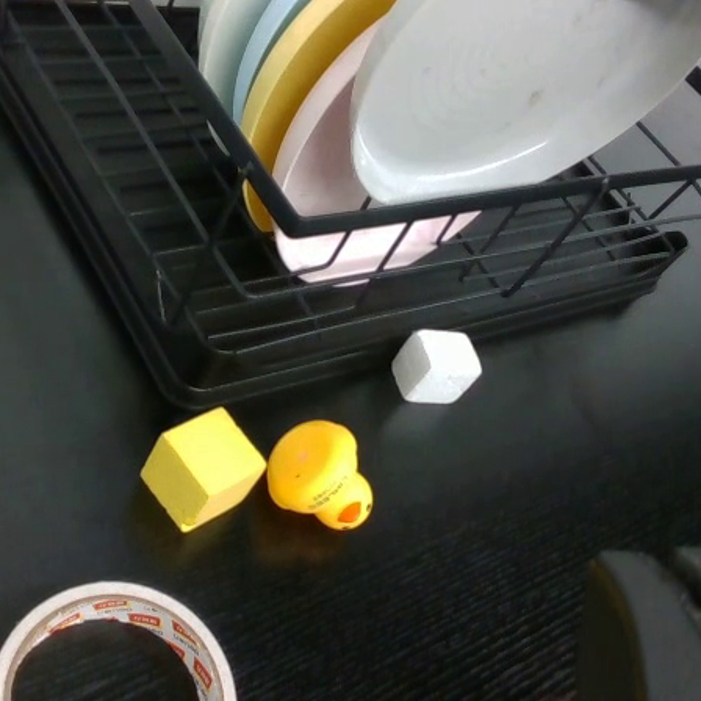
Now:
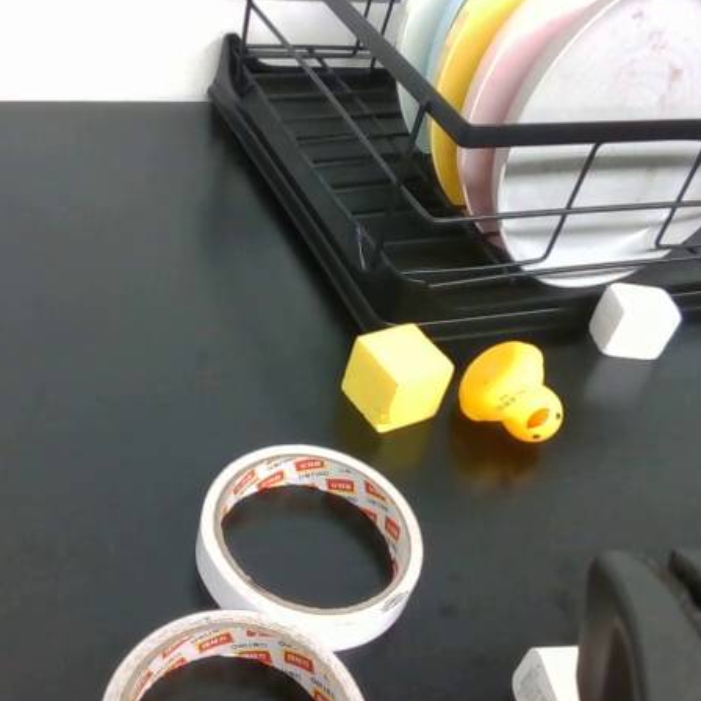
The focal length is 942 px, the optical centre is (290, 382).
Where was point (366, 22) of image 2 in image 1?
[171, 31]
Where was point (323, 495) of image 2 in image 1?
[124, 625]
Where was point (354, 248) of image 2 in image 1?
[151, 291]
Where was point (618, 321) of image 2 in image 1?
[424, 374]
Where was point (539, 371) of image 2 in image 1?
[352, 461]
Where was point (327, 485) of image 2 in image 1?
[130, 618]
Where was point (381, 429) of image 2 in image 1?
[185, 528]
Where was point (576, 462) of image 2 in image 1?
[381, 546]
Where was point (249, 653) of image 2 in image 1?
out of view
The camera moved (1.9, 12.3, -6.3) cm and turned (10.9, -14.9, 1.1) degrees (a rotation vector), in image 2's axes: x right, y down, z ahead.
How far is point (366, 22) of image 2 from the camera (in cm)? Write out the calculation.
Same point in image 1: (171, 31)
Lens distortion: small
Without the rotation = (171, 31) rotated by (-10.9, 14.9, -1.1) degrees = (413, 224)
Disparity in y = 224 - 22 = 202 px
Pixels from centre = 224 - 382 = -158 px
Depth = (focal length × move down - pixels from centre × move ahead) / disparity = (942 × 12.3 - (-158) × (-6.3)) / 202 = (11586.6 - 995.4) / 202 = 10591.2 / 202 = 52.4 cm
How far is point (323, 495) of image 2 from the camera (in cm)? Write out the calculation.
Same point in image 1: (124, 625)
Lens distortion: small
Without the rotation = (124, 625) rotated by (-10.9, 14.9, -1.1) degrees = (375, 826)
Disparity in y = 826 - 495 = 331 px
Pixels from centre = 826 - 382 = 444 px
Depth = (focal length × move down - pixels from centre × move ahead) / disparity = (942 × 12.3 - 444 × (-6.3)) / 331 = (11586.6 - (-2797.2)) / 331 = 14383.8 / 331 = 43.5 cm
